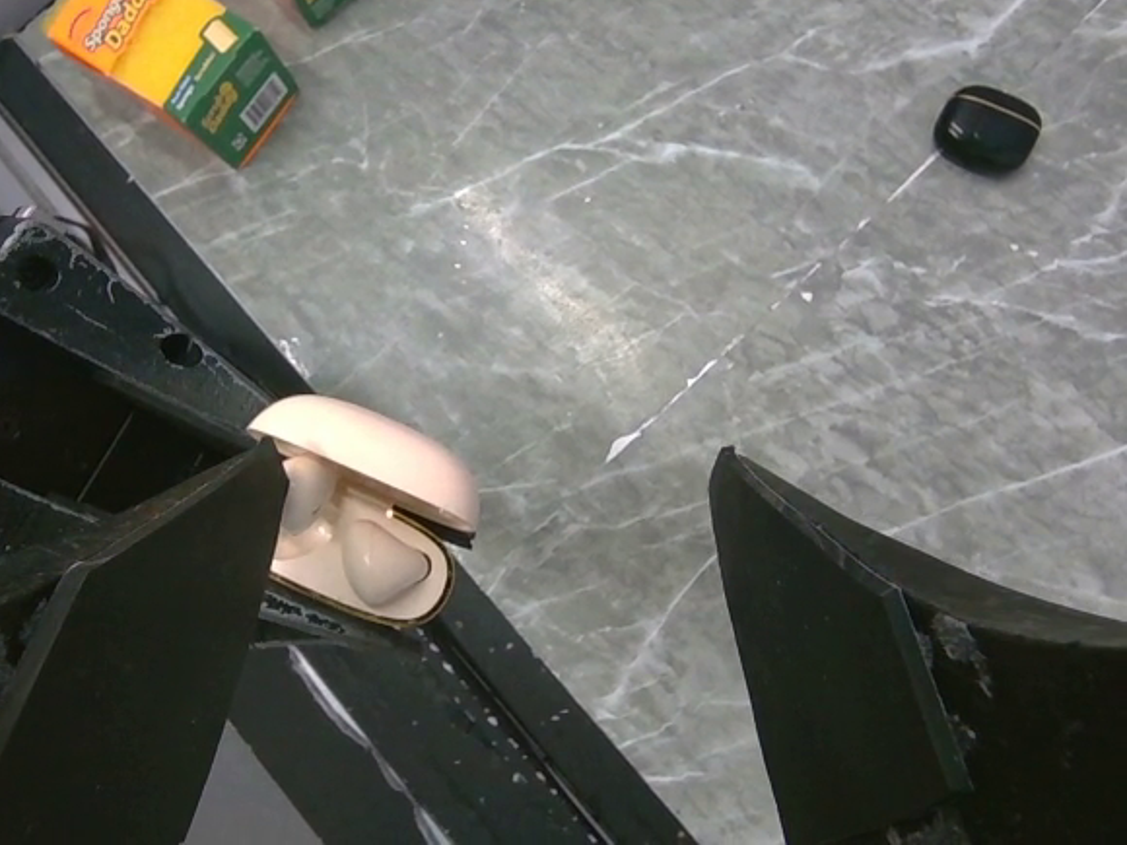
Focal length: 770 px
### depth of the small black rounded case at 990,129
The camera is 42.9 centimeters from the small black rounded case at 990,129.

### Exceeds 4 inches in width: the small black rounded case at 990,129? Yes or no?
no

